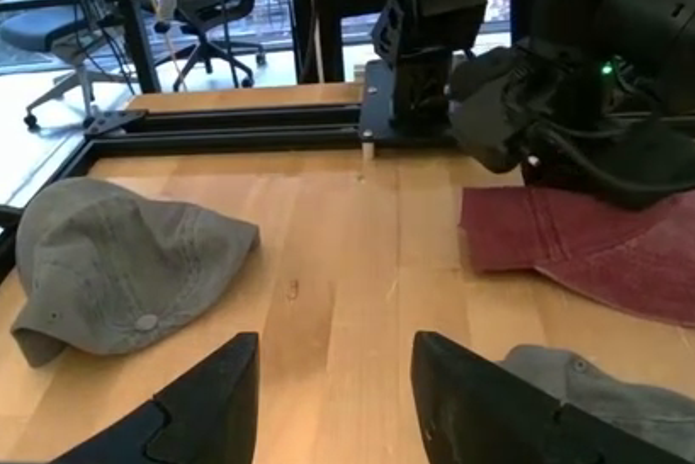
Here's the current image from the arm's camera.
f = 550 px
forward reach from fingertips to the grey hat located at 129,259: 313 mm
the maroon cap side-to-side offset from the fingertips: right: 256 mm
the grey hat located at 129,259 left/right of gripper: left
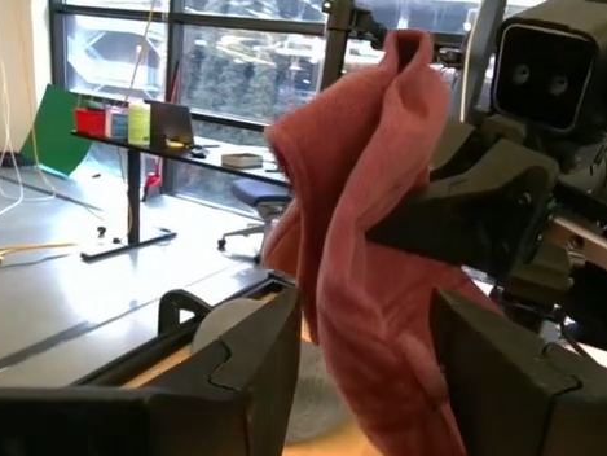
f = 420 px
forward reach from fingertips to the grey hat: 229 mm
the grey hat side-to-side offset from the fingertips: left: 10 mm
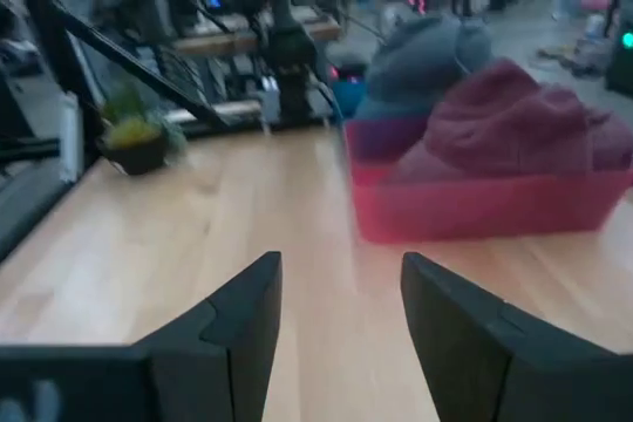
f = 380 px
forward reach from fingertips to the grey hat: 381 mm
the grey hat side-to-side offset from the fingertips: right: 135 mm
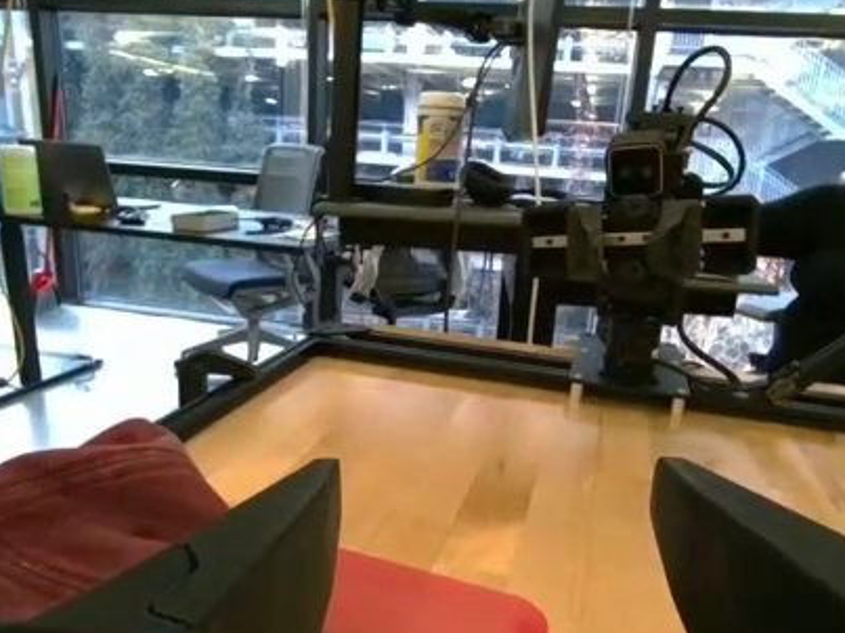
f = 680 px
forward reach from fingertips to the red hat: 128 mm
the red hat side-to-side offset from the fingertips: left: 179 mm
